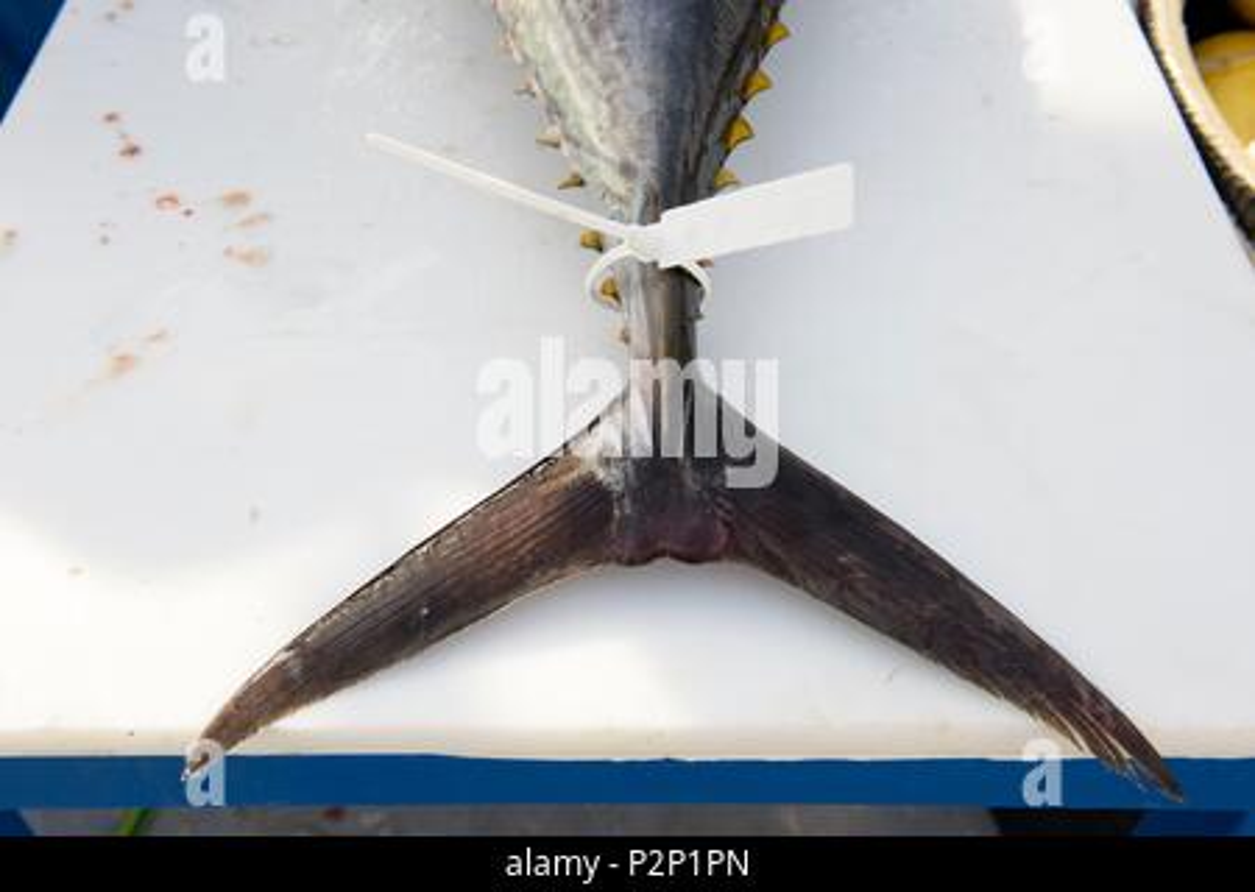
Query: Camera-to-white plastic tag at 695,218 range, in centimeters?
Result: 61.0 cm.
